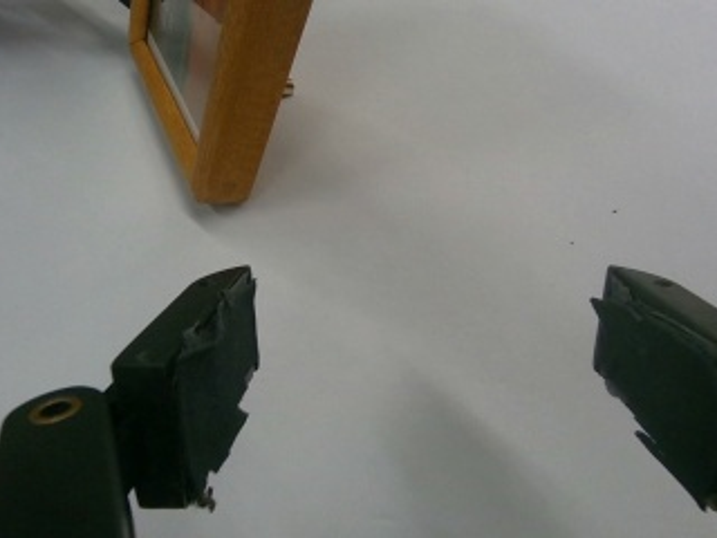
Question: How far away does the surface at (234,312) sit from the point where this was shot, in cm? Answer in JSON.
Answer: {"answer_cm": 8.7}

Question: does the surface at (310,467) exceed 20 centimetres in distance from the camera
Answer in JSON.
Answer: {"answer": false}

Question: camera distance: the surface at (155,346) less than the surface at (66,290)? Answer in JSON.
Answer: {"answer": true}

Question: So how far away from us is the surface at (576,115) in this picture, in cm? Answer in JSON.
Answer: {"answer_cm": 22.5}

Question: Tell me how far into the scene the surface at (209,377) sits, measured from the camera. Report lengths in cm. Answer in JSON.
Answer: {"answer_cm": 7.7}

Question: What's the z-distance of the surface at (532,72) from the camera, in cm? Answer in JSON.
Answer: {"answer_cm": 24.6}

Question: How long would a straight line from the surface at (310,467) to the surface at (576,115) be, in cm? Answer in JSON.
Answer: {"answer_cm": 19.5}

